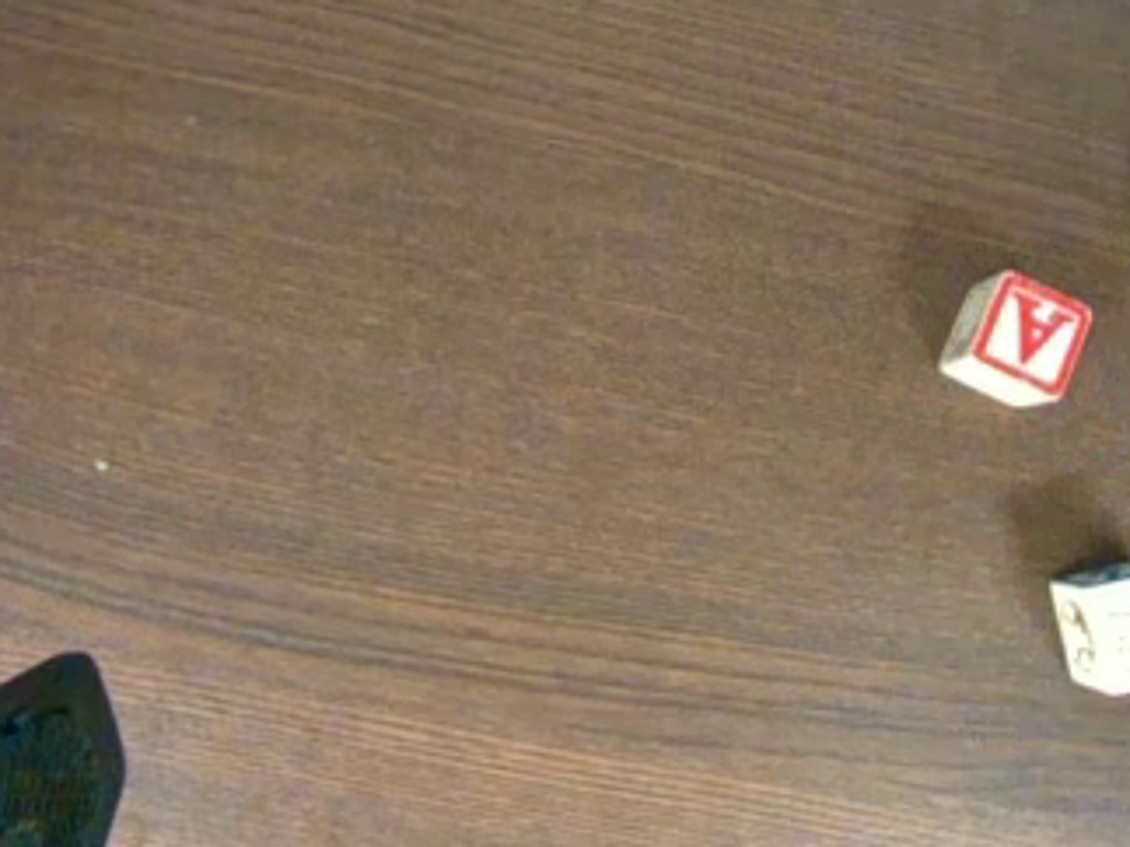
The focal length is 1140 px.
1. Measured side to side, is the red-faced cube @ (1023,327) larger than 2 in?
No.
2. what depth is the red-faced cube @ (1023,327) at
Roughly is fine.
The red-faced cube @ (1023,327) sits about 13 in away.
